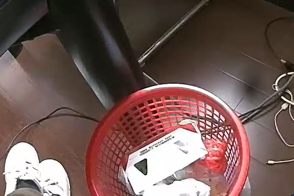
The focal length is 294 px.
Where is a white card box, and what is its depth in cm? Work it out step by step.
Position in the image: (165, 158)
Edge pixels: (126, 180), (201, 135)
Apparent span = √((201 − 126)² + (180 − 135)²) = 87 px
Real span ≈ 12.5 cm
Distance from the camera = focal length × real span ÷ apparent span = 294 × 12.5 ÷ 87 = 42.2 cm
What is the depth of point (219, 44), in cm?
98.0
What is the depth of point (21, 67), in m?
1.075
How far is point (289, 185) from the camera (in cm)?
72.0
